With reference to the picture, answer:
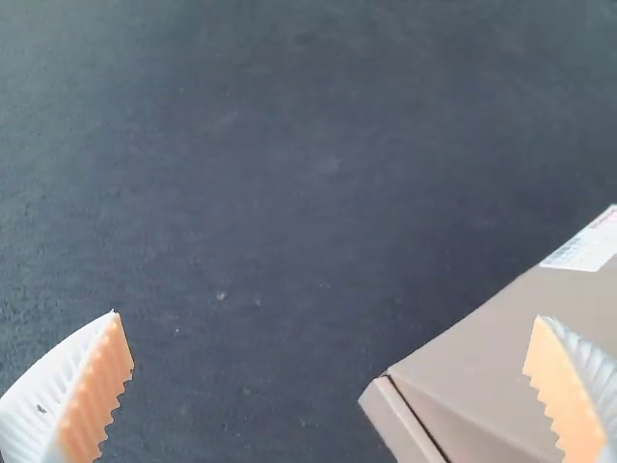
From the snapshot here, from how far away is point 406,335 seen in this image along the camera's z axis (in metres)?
0.325

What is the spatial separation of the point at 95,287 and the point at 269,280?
12.0 centimetres

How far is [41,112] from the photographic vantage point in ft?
1.278

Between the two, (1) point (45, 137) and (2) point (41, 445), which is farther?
(1) point (45, 137)

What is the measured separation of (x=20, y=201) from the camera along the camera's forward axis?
0.351 meters

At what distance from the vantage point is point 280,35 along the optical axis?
1.417 feet

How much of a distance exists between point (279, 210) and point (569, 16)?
0.392 meters

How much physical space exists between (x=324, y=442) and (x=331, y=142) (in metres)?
0.210

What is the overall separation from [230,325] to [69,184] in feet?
0.563

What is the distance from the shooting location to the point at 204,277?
0.334m

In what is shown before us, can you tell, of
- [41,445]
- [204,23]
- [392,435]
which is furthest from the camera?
[204,23]

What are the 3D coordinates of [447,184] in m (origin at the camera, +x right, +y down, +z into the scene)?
(0.082, -0.040, 0.373)

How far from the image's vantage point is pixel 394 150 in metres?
0.383

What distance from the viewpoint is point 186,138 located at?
1.247 ft

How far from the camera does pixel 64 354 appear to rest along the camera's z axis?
0.104 meters

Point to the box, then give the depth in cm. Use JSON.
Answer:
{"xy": [501, 376], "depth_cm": 21.6}

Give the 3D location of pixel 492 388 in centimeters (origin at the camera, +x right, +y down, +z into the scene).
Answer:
(6.9, 6.3, 21.3)

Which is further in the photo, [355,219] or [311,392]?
[355,219]
